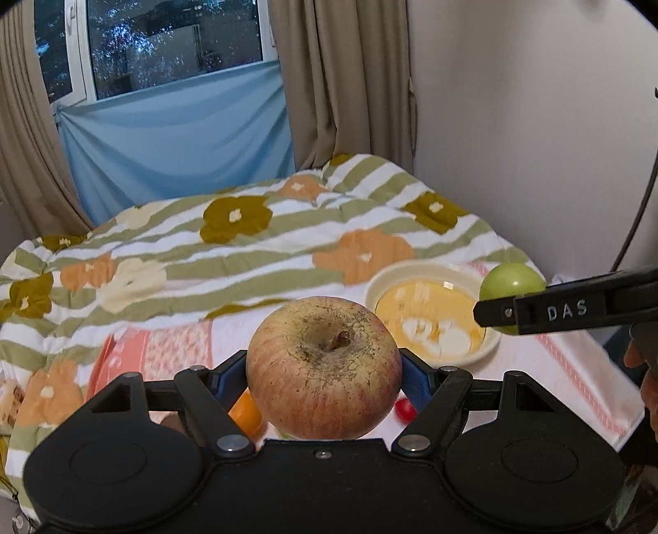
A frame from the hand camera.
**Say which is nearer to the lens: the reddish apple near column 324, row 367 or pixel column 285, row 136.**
the reddish apple near column 324, row 367

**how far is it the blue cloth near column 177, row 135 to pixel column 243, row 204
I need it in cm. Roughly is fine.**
approximately 65 centimeters

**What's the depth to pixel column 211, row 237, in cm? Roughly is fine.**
approximately 95 centimeters

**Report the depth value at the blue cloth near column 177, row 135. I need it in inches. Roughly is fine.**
approximately 48 inches

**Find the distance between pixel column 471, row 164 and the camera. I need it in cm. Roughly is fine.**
approximately 112 centimeters

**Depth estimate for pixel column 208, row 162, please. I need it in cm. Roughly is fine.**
approximately 137 centimeters

